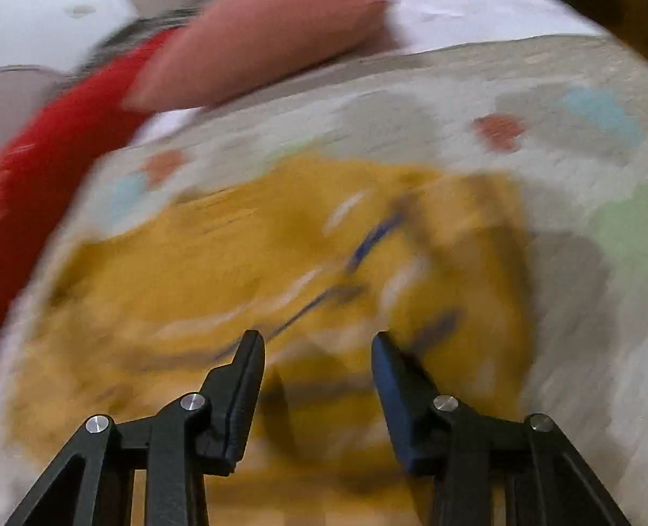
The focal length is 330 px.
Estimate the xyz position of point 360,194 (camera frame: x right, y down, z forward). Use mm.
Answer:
(19, -35, 166)

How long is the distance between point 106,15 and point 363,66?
87.70 inches

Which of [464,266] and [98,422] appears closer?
[98,422]

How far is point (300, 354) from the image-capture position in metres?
0.14

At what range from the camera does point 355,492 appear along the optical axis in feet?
0.33

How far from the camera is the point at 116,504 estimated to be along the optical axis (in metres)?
0.05

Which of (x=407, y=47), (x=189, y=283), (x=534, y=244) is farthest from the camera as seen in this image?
(x=407, y=47)

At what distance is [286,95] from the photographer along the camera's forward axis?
1.254 ft

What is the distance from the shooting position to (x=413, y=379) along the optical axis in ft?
0.29

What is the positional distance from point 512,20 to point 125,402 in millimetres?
644

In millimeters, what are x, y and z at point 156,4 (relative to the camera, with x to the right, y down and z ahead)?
(-1100, -1709, 1473)

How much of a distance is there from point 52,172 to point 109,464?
61.3cm

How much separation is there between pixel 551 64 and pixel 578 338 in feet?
0.95

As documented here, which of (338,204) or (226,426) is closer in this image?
(226,426)

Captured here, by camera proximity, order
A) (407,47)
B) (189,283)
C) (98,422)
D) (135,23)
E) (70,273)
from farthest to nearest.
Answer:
1. (135,23)
2. (407,47)
3. (70,273)
4. (189,283)
5. (98,422)

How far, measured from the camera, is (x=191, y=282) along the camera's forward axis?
0.659 ft

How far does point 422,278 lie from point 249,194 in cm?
17.3

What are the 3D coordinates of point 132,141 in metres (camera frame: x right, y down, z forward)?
(-0.423, -0.267, 0.606)

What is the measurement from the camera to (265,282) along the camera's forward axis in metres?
0.17

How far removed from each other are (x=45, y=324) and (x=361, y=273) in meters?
0.32

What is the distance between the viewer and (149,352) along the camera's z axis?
17.9cm

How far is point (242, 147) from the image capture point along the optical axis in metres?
0.34

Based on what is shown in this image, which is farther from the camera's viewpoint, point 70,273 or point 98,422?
point 70,273
